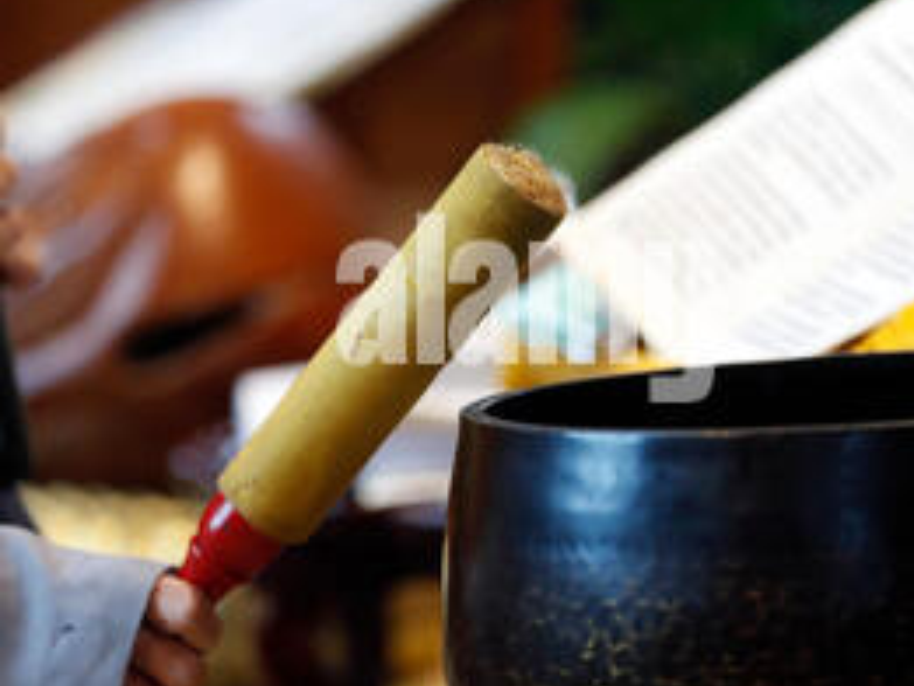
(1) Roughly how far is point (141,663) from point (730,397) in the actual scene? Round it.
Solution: approximately 0.3 m
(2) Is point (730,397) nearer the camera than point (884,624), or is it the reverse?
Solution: point (884,624)
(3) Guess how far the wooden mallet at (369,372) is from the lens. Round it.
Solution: approximately 1.5 m
